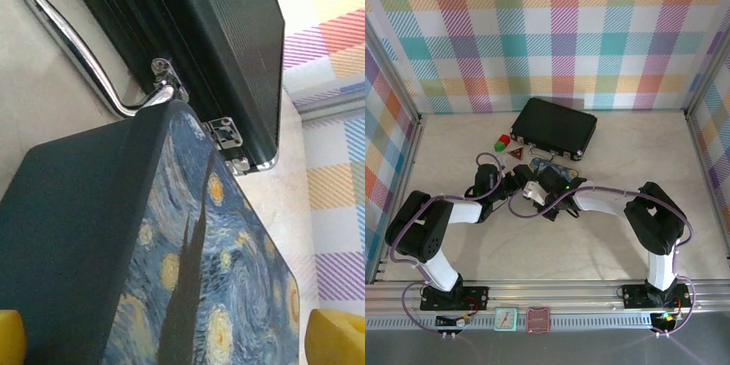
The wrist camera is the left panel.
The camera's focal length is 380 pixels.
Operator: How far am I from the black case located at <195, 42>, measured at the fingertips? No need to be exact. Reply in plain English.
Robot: Straight-line range from the fingertips to the black case located at <195, 42>: 16 cm.
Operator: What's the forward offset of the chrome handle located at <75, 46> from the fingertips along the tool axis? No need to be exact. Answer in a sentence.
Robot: In the gripper's forward direction, the gap from the tips to the chrome handle located at <75, 46> measures 14 cm.
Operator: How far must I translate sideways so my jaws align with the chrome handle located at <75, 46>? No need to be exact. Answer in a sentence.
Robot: The side-to-side move that centers the gripper on the chrome handle located at <75, 46> is 4 cm to the left.
